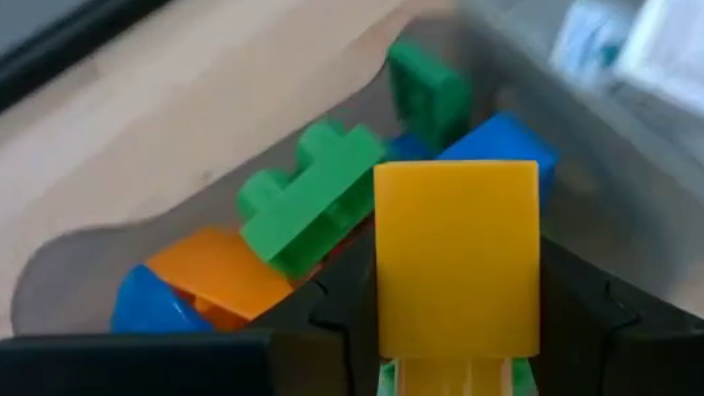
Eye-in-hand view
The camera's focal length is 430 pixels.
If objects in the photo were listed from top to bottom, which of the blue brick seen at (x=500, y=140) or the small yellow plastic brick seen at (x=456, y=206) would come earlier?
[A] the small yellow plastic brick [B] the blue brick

[B]

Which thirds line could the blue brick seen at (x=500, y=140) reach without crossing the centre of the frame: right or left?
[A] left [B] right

[B]

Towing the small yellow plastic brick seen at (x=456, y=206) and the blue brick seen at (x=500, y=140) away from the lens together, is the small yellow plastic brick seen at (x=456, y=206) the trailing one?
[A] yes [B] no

[A]

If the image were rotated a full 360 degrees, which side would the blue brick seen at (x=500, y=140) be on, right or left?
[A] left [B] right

[B]

